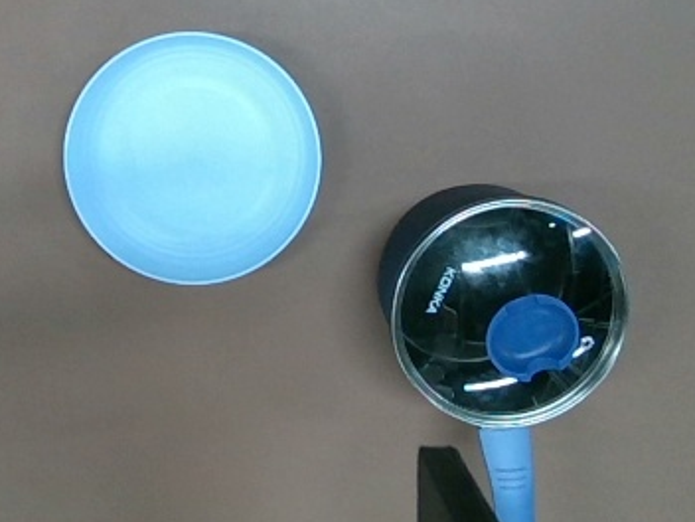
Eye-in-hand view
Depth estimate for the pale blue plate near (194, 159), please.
The z-distance from the camera to the pale blue plate near (194, 159) is 59.9 cm.
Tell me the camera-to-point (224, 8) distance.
The camera sees point (224, 8) at a depth of 57.6 cm.
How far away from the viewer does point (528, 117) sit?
Along the camera's viewing axis, point (528, 117) is 63.0 cm out.
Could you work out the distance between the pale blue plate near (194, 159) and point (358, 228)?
A straight line from the pale blue plate near (194, 159) to point (358, 228) would be 14.6 cm long.
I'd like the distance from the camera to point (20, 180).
Point (20, 180) has a depth from the camera of 58.9 cm.
